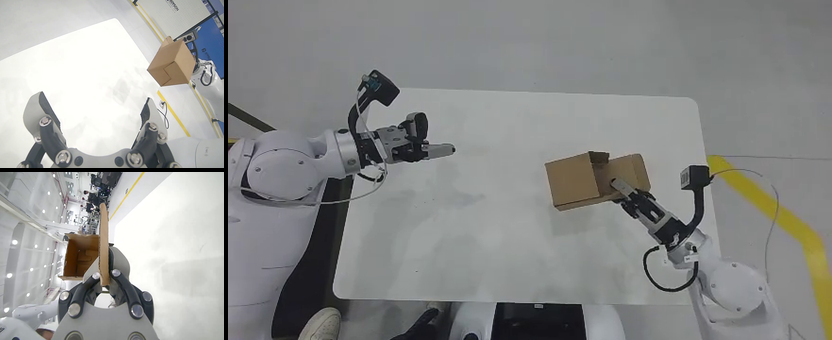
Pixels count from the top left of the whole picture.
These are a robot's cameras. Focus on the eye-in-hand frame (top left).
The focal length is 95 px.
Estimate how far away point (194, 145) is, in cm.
37.8
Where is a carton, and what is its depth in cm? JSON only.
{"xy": [173, 65], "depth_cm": 22.4}
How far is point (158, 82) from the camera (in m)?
0.302
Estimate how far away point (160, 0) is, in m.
2.027
